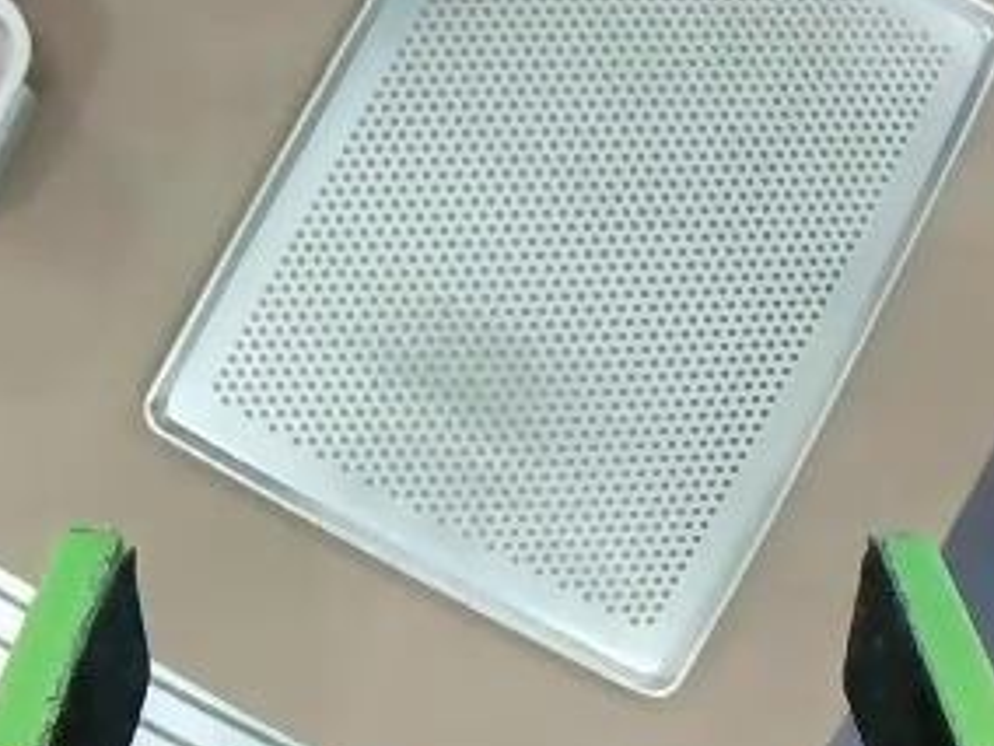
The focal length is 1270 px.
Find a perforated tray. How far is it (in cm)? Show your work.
Pixel: (526, 330)
Edge pixels: (327, 81), (849, 366)
Span in pixels = √((849 − 327)² + (366 − 81)²) = 595 px
Physical span ≈ 30.7 cm
Distance = focal length × physical span / span in pixels = 1270 × 30.7 / 595 = 65.5 cm
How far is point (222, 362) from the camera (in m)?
0.630
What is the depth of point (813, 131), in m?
0.647
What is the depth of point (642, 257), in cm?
64.0
